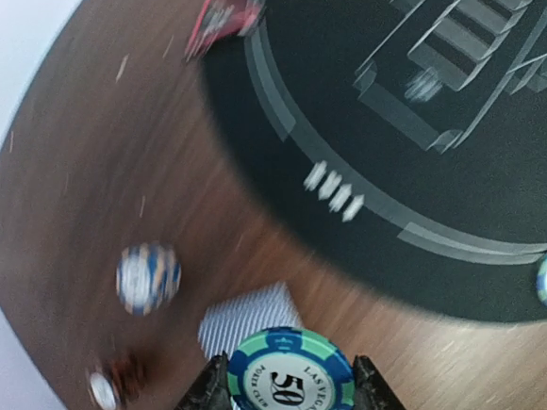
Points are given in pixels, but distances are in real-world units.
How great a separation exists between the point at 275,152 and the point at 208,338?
0.14 m

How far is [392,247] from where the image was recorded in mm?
190

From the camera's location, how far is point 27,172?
12.00 inches

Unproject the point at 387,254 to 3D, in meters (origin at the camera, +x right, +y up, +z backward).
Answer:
(0.072, -0.032, -0.191)

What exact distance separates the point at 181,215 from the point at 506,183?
23.5 cm

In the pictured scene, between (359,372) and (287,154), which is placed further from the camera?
(287,154)

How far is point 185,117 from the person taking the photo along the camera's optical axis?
0.24 m

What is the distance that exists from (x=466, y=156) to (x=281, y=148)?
0.13 m

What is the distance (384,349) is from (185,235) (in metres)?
0.17

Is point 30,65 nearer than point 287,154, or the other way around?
point 287,154

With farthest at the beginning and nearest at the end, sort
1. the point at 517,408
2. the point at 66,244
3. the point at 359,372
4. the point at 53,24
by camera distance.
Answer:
the point at 53,24 → the point at 66,244 → the point at 517,408 → the point at 359,372

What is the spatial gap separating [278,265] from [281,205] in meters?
0.04

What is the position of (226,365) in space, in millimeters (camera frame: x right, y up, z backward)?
(-14, -48, -86)

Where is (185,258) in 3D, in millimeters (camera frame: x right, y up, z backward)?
(-67, -41, -232)

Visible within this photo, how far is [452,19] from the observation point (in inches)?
7.35

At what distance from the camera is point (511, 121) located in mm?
172

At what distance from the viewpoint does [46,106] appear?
0.30 metres

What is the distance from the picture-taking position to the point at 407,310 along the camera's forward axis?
0.19 meters

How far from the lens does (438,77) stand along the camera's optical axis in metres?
0.19

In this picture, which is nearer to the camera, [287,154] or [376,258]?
[376,258]

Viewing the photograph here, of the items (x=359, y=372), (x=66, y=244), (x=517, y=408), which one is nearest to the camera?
(x=359, y=372)

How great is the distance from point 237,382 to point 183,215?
168 millimetres

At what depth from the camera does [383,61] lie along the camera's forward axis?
0.20m
